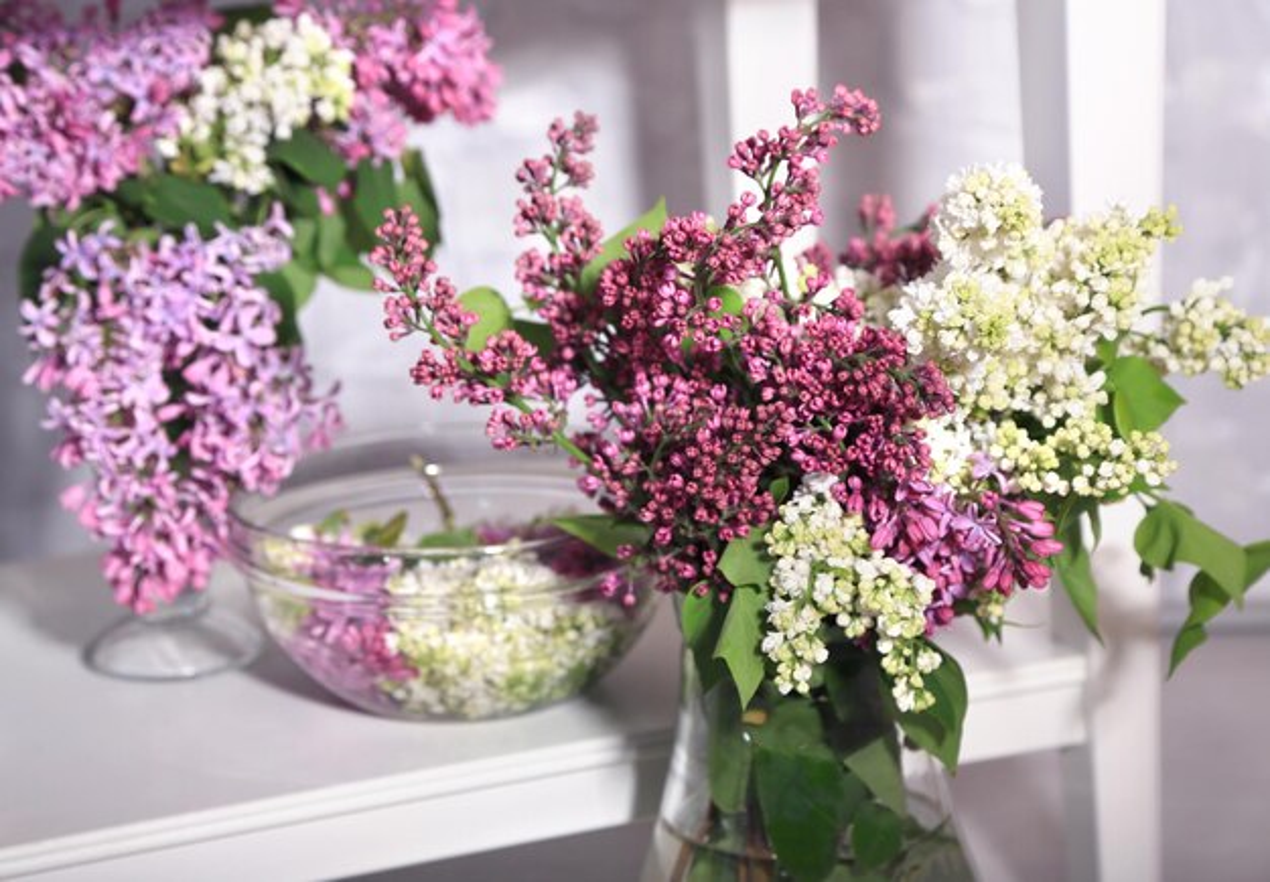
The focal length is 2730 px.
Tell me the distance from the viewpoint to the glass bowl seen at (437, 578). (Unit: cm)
The camera is 121.2 cm from the glass bowl seen at (437, 578).
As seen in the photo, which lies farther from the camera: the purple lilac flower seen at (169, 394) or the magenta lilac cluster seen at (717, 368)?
The purple lilac flower, it's more distant.
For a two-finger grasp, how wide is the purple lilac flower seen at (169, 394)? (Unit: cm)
Probably around 13.7 cm.
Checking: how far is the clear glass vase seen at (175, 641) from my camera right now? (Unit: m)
The camera is 1.370 m from the clear glass vase seen at (175, 641).
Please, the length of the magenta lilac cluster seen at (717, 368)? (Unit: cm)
Somewhere around 27.6 cm.
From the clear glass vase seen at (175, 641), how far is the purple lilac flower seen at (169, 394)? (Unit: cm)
~16.7 cm
